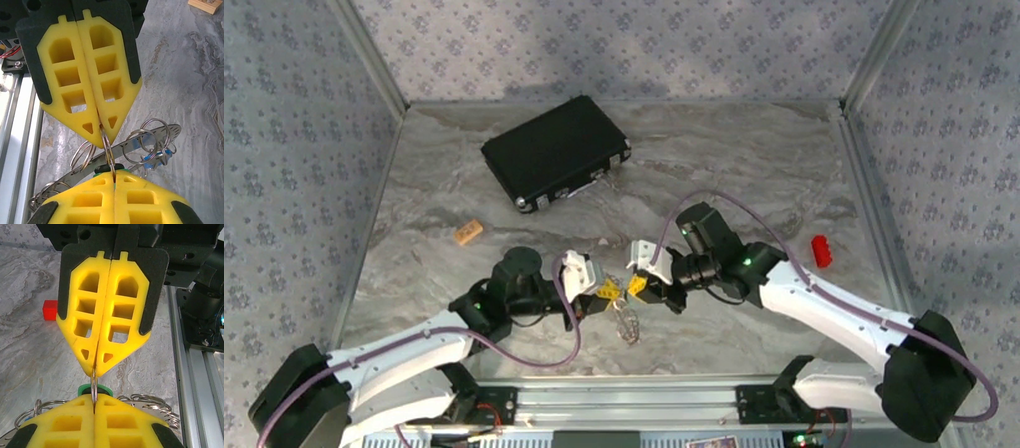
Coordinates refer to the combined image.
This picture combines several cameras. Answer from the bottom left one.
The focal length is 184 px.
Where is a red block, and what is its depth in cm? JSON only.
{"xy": [50, 310], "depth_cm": 34.8}
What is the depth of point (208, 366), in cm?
30.3
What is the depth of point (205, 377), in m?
0.287
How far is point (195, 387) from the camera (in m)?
0.274
